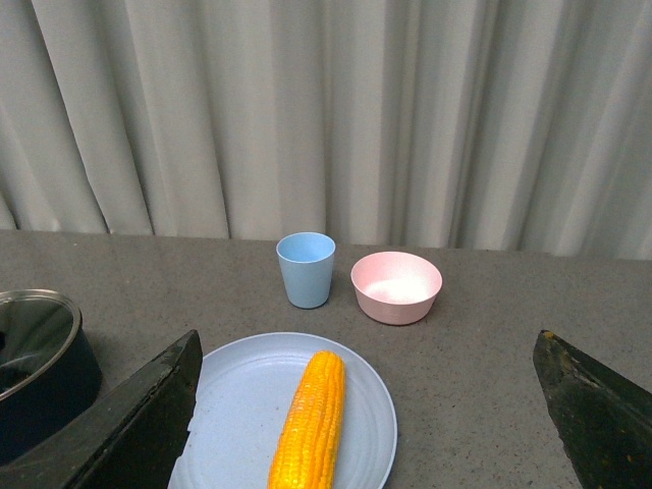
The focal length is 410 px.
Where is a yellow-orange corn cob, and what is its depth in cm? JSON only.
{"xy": [311, 418], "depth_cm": 34.6}
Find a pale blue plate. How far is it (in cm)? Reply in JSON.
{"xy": [229, 408], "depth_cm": 40.9}
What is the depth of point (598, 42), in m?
0.540
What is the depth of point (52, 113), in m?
0.630
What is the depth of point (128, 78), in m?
0.609
